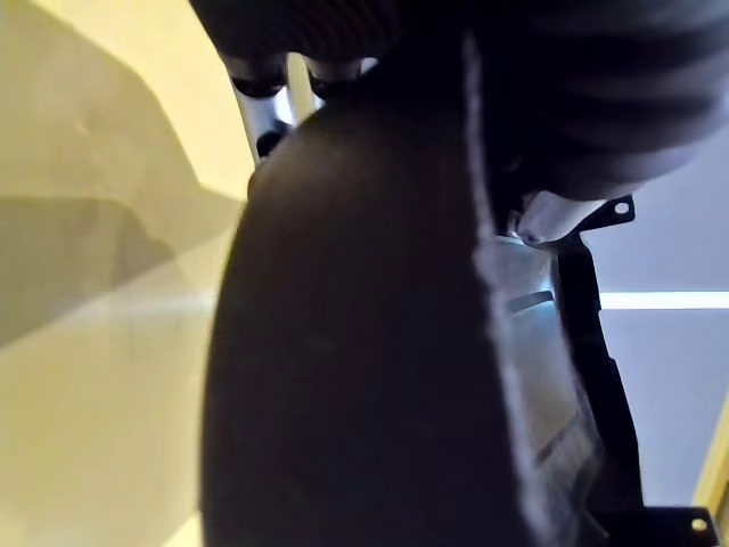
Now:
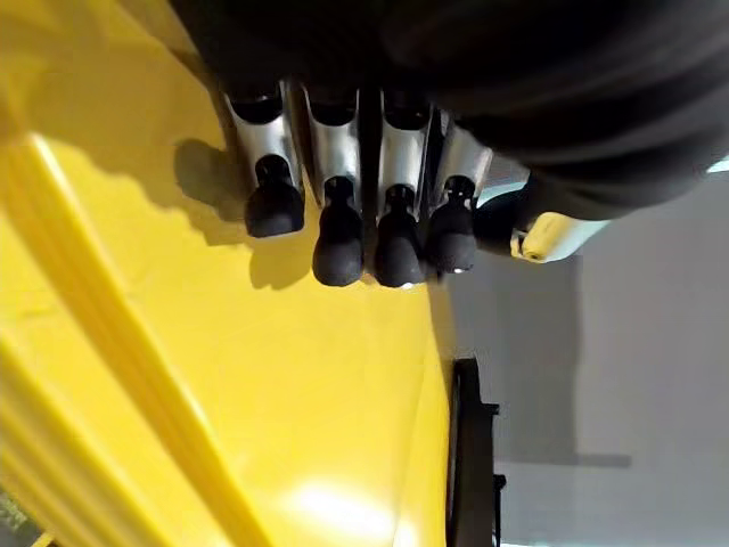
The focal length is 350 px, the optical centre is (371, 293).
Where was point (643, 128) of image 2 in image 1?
on the gripper
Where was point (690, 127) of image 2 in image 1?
on the gripper
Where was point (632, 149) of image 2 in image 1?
on the gripper
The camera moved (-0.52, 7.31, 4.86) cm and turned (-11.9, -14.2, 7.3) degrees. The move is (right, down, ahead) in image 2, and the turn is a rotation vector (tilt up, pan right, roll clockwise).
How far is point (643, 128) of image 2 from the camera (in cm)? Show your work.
Same point in image 1: it moves with the camera, so can't triangulate
Estimated depth: about 4.6 cm
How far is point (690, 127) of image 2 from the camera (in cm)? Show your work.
Same point in image 1: it moves with the camera, so can't triangulate
Estimated depth: about 4.6 cm
